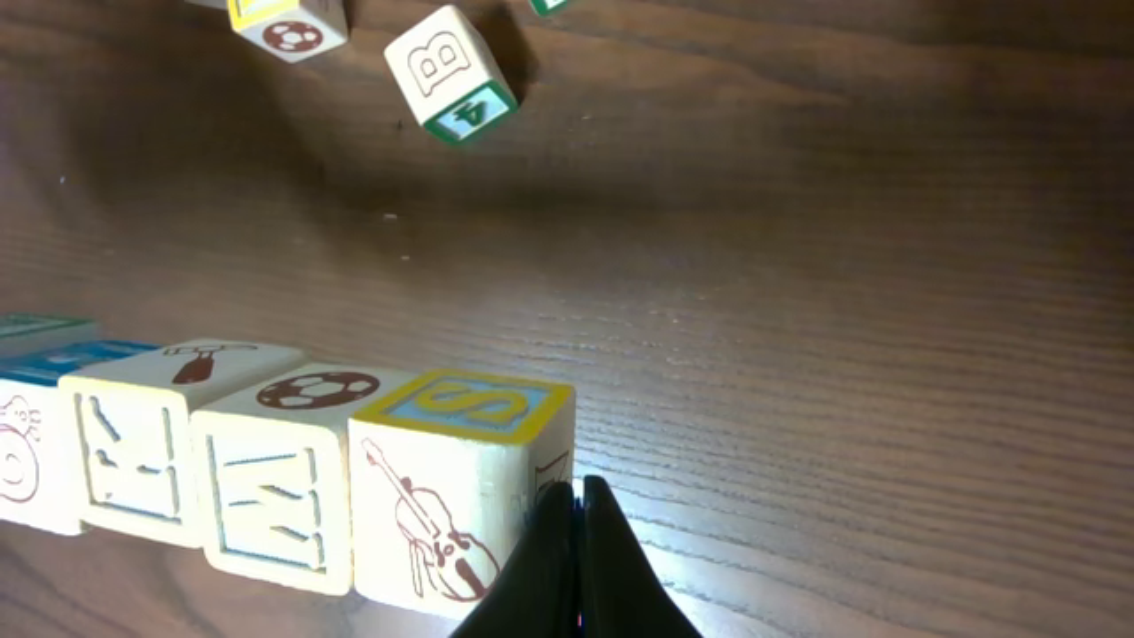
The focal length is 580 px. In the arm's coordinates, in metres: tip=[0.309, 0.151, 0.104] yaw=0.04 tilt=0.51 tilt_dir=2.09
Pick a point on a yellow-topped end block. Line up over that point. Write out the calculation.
Yellow-topped end block: pixel (450, 479)
Going straight down, the gripper lands at: (641, 420)
Error right in the image ≈ -0.013 m
Error up in the image ≈ 0.011 m (measured in the arm's xy plane; from this camera angle, the point appears below the landing spot)
Image right, in the arm's axes = (cos(yaw), sin(yaw)) = (cos(0.04), sin(0.04)) = (0.999, 0.040)
Image up, in the arm's axes = (-sin(yaw), cos(yaw)) = (-0.040, 0.999)
Move = error right × image right + error up × image up = -0.013 × (0.999, 0.040) + 0.011 × (-0.040, 0.999) = (-0.013, 0.010) m
New position = tip + move = (0.309, 0.151) + (-0.013, 0.010) = (0.296, 0.161) m
Distance to move = √((-0.013)² + 0.010²) = 0.016 m
Already lined up (within 0.02 m)? 0.016 < 0.02, so yes
